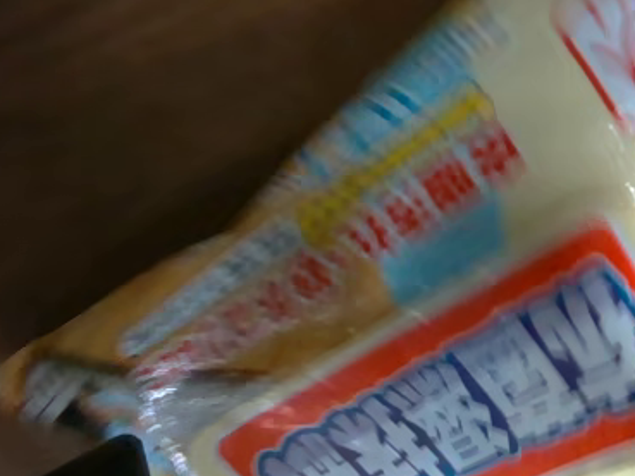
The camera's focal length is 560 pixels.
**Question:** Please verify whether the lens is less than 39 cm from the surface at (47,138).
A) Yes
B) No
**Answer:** A)

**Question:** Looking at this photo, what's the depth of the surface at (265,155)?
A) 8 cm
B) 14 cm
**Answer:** B)

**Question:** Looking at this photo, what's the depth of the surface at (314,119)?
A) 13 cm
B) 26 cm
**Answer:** A)

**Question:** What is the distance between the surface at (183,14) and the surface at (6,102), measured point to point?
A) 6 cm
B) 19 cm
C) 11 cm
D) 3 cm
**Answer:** A)

